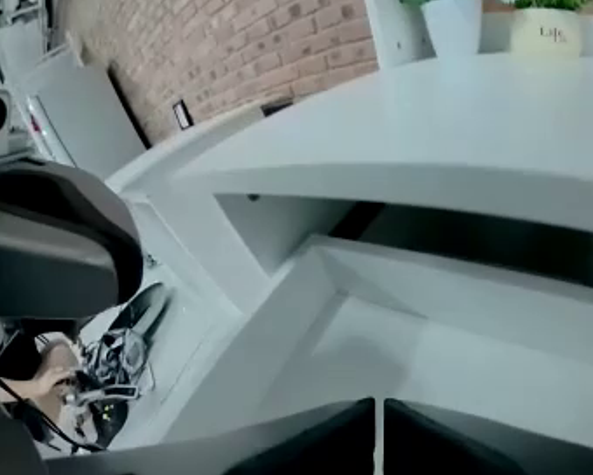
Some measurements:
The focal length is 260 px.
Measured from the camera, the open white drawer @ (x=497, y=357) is 17 centimetres away.
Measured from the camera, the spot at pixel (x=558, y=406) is 11 centimetres away.
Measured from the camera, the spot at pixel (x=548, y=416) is 11 centimetres away.
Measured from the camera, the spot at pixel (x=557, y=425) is 11 centimetres away.
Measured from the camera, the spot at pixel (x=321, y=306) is 31 centimetres away.
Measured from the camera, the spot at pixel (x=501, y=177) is 6 centimetres away.
